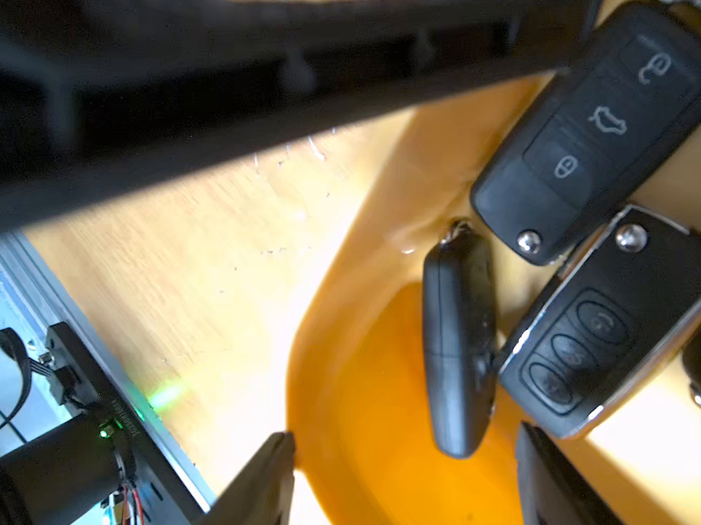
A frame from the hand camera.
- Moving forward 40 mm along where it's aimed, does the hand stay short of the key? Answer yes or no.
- No
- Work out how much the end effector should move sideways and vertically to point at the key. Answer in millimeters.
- Right: 17 mm, up: 18 mm
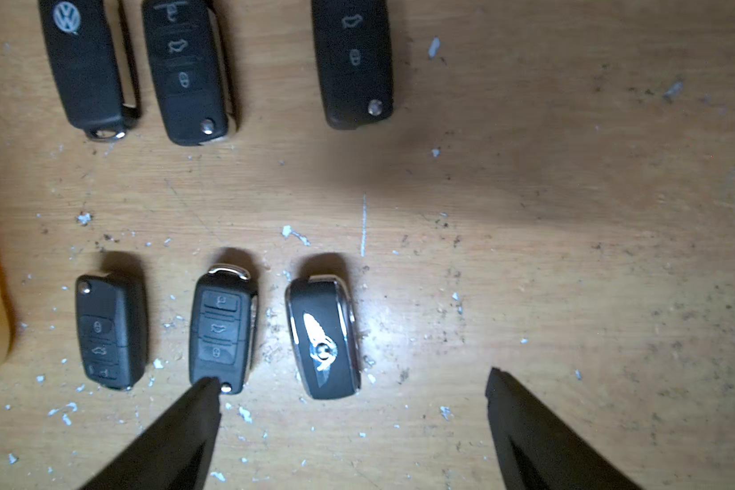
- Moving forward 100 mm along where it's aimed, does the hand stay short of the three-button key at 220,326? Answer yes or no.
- No
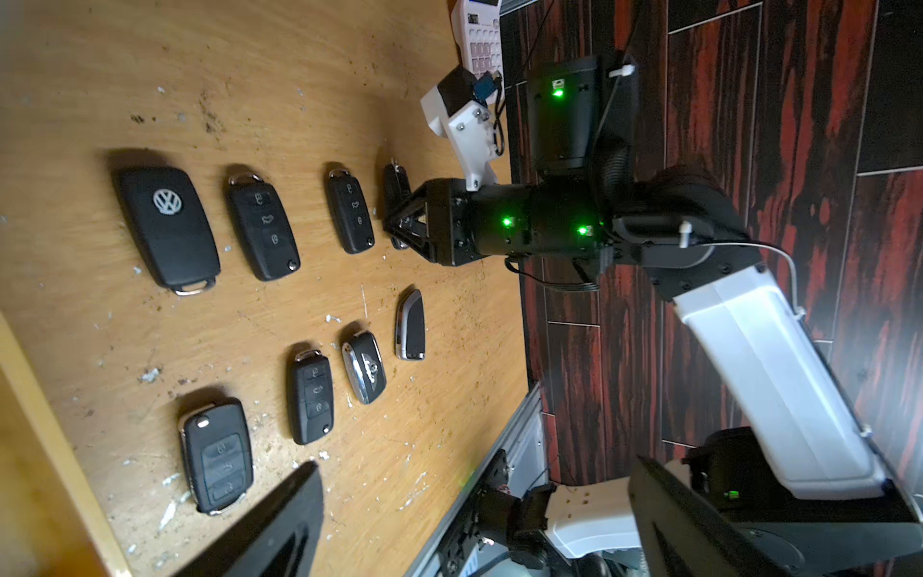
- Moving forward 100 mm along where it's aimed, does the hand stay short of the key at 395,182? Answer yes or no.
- Yes
